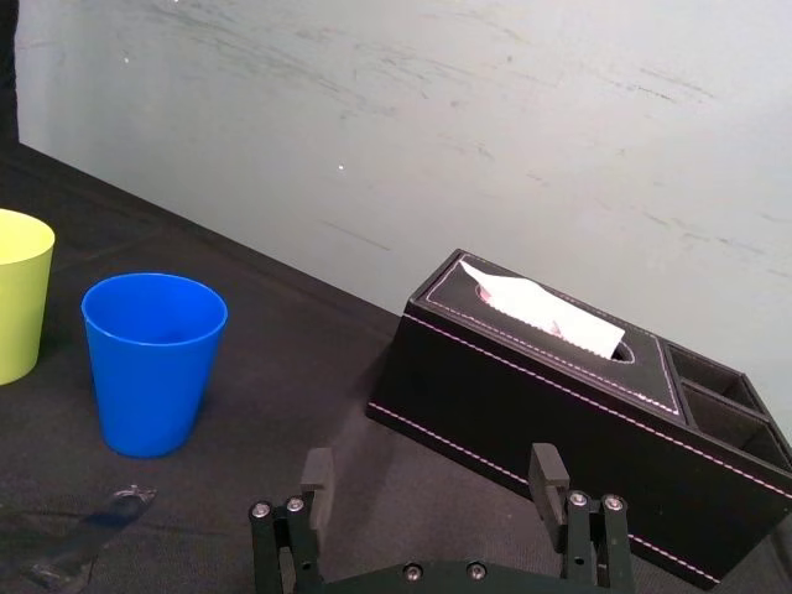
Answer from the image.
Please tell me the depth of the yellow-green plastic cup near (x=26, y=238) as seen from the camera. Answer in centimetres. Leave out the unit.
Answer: 26.7
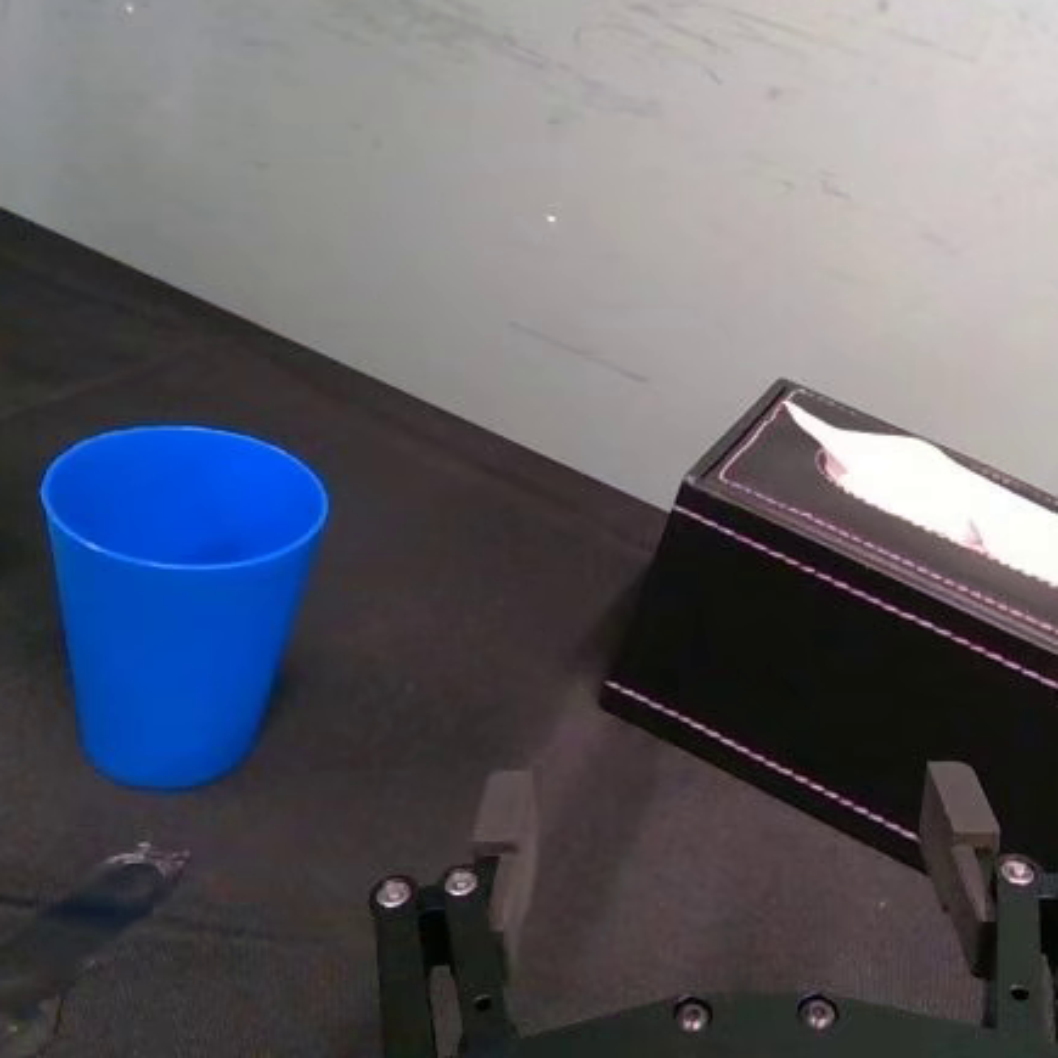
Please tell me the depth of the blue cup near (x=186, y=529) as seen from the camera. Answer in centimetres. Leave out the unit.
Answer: 26.7
